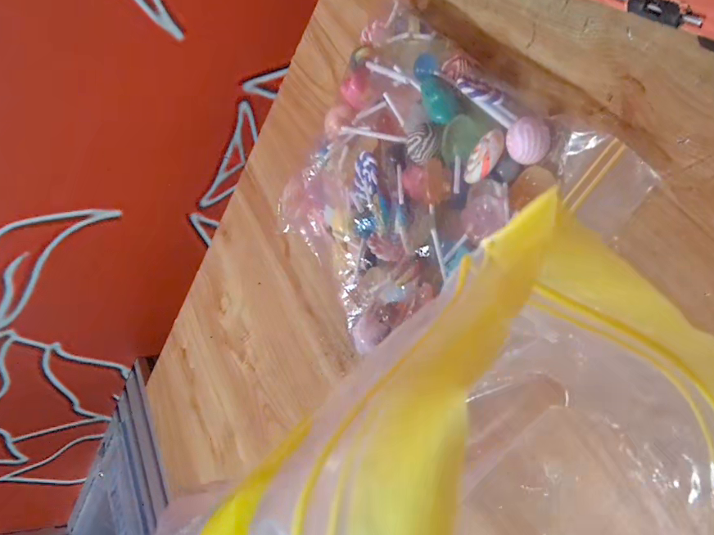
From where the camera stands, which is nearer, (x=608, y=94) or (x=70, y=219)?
(x=608, y=94)

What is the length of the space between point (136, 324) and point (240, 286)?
0.673ft

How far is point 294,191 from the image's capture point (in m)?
0.40

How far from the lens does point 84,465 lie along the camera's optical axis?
0.72 metres

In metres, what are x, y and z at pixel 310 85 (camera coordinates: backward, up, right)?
(-0.450, 0.131, -0.032)

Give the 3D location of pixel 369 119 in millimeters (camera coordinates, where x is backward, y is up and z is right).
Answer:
(-343, 82, 10)

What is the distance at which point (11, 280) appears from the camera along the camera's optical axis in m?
0.55

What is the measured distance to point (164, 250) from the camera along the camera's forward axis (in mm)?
596

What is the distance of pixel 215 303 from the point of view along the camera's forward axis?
20.43 inches

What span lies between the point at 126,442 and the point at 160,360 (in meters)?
0.12

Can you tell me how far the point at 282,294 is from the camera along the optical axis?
1.424 ft

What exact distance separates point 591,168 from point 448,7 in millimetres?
153

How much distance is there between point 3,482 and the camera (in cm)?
68.4

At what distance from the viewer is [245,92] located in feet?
1.77

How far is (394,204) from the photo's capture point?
0.32 meters

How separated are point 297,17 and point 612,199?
37.2 cm

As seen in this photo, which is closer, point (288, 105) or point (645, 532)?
point (645, 532)

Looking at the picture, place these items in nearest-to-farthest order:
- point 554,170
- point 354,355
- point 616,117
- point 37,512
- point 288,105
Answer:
1. point 616,117
2. point 554,170
3. point 354,355
4. point 288,105
5. point 37,512

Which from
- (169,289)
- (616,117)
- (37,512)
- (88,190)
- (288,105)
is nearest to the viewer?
(616,117)

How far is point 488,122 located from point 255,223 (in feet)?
0.84

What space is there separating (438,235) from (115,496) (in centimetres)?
53.1

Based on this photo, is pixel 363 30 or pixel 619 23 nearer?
pixel 619 23

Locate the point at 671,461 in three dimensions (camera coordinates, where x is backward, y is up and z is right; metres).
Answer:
(-0.193, -0.070, 0.121)
